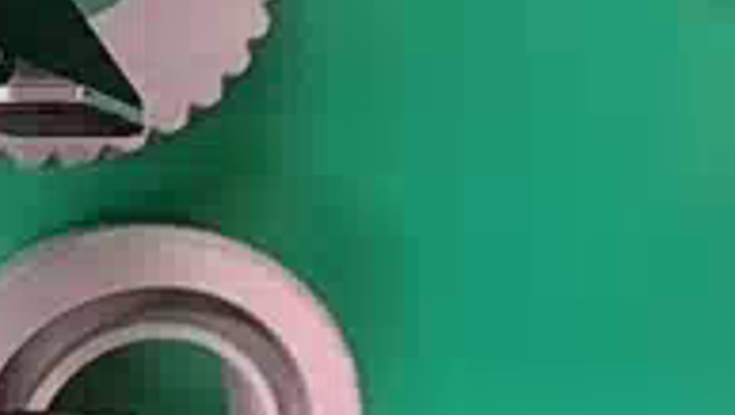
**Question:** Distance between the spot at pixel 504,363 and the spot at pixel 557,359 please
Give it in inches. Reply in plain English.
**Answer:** Around 0.8 in, point to point.

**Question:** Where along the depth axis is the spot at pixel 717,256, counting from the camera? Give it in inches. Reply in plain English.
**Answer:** It's 12.0 in away.

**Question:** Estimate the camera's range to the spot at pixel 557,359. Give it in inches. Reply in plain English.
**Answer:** Close to 11.0 in.

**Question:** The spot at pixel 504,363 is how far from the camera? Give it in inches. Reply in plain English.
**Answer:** 10.7 in or so.

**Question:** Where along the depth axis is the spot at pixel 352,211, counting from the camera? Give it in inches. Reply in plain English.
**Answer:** The depth is 10.0 in.

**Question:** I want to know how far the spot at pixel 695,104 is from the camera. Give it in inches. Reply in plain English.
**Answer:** Close to 11.8 in.

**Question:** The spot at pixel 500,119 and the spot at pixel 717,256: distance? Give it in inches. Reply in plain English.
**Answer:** They're about 4.3 in apart.

